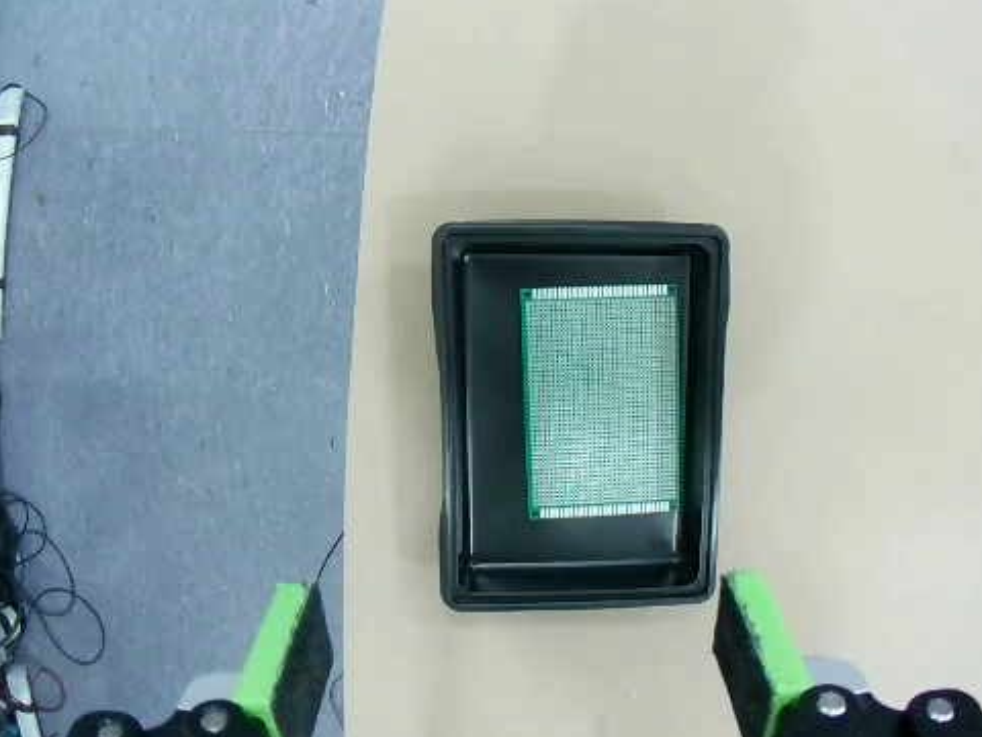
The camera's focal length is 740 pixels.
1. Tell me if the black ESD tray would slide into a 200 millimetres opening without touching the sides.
yep
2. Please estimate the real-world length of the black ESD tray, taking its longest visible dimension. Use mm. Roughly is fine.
Best guess, 187 millimetres.
